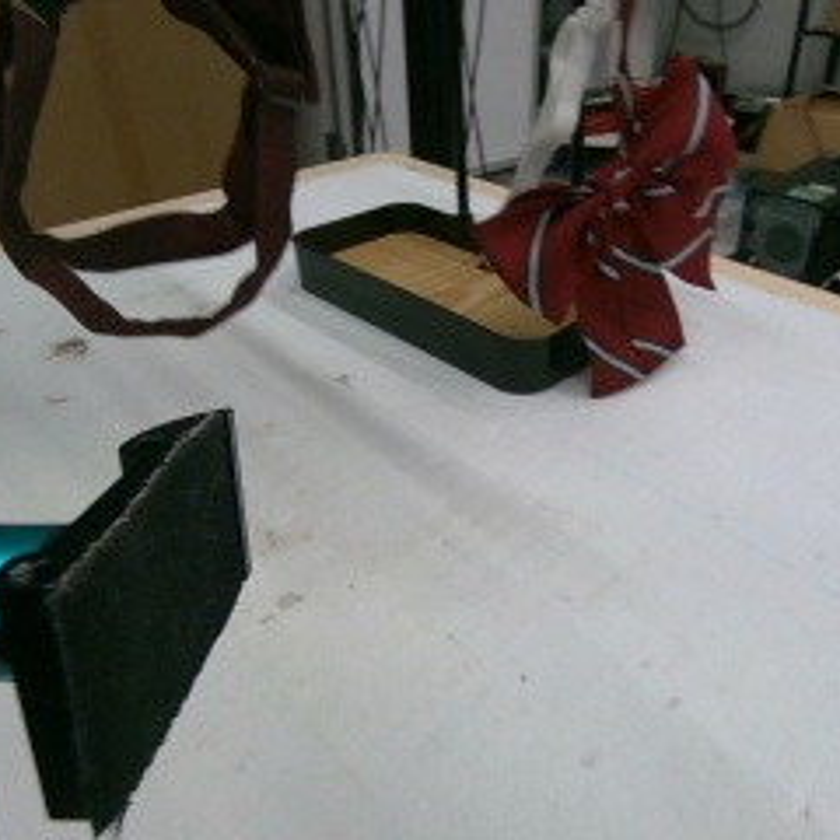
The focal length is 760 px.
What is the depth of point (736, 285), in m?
0.47
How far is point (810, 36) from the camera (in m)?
2.83
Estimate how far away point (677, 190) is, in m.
0.34
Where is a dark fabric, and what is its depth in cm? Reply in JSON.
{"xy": [257, 183], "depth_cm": 20.4}
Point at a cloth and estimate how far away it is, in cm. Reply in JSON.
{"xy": [582, 243], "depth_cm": 33.4}
